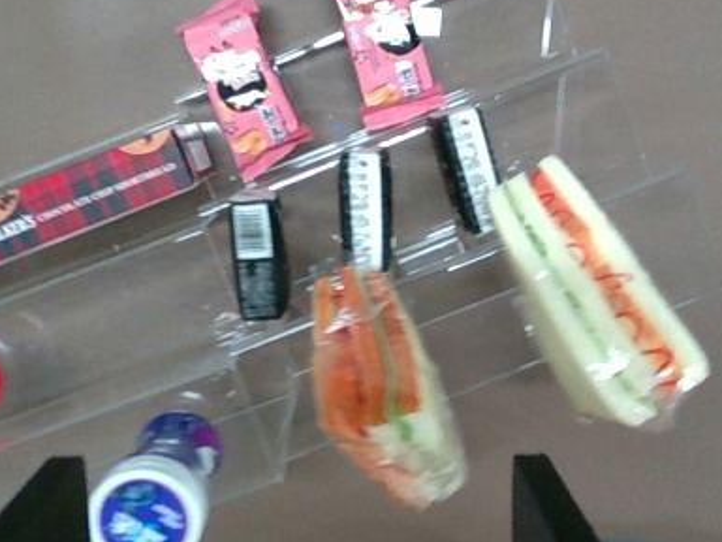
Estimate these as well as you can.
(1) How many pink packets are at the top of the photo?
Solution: Two
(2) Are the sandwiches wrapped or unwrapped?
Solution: Wrapped in clear film
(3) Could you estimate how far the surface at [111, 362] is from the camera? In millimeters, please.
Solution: Roughly 579 mm.
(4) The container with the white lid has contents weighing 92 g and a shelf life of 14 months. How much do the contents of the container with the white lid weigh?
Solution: 92 g
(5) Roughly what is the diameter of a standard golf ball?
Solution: About 43 mm
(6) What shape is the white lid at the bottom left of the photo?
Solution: Round
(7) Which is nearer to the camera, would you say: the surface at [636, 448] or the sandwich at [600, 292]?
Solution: Going with the sandwich at [600, 292].
